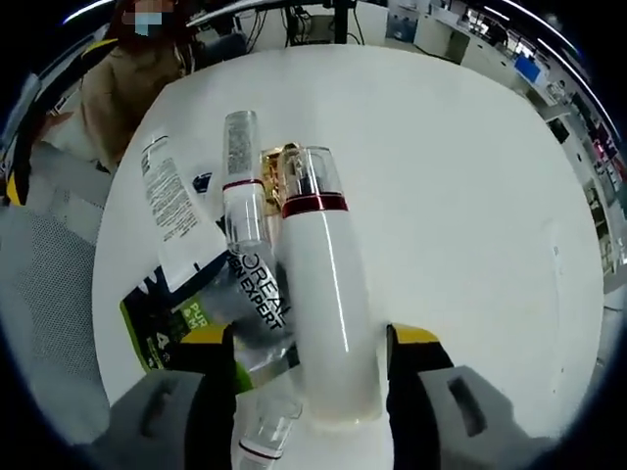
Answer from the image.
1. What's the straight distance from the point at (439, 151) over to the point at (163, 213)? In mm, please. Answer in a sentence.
The distance from the point at (439, 151) to the point at (163, 213) is 258 mm.
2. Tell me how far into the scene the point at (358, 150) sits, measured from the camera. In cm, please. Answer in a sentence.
Relative to the camera, the point at (358, 150) sits at a depth of 16.8 cm.
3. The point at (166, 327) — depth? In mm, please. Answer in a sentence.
The point at (166, 327) has a depth from the camera of 116 mm.
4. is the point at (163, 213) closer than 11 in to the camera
Yes
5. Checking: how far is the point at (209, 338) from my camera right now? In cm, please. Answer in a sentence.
The point at (209, 338) sits 8.2 cm from the camera.
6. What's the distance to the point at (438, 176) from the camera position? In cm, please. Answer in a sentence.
In camera coordinates, the point at (438, 176) has a depth of 15.7 cm.
